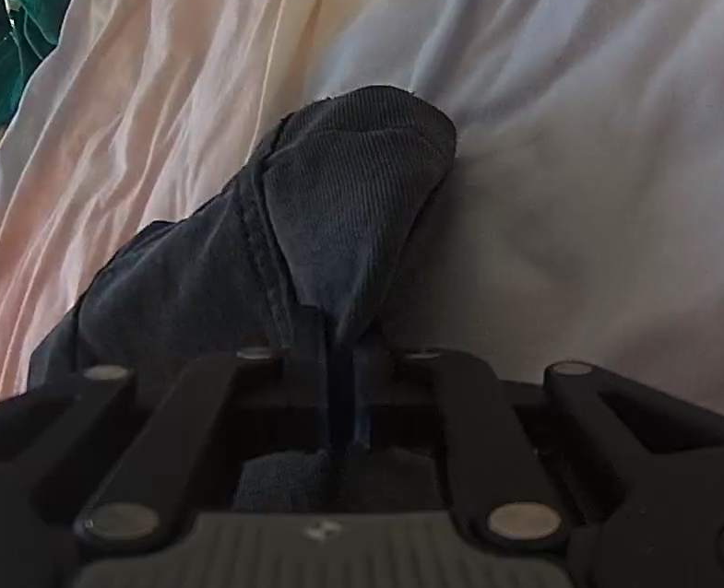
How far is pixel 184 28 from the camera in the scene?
0.362 m

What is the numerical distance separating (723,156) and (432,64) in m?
0.097

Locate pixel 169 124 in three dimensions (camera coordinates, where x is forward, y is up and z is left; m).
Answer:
(0.334, 0.085, 0.099)

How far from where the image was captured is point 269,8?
0.941ft

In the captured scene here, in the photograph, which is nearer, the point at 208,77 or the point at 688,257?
the point at 688,257

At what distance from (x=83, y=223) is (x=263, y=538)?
36.9cm

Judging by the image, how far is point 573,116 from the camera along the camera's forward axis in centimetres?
16.3

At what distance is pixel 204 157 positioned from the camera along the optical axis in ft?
0.942

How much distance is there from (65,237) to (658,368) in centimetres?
37.4

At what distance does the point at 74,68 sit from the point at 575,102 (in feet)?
1.446

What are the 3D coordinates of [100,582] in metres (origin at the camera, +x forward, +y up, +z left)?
(0.053, -0.026, 0.022)

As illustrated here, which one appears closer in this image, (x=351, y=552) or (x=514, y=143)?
(x=351, y=552)

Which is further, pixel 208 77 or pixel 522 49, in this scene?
pixel 208 77

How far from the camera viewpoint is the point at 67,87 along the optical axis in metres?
0.459

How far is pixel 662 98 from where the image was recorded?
5.74 inches

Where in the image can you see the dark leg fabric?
(314, 188)

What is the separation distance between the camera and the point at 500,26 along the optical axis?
0.605 feet

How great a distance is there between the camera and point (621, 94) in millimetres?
154
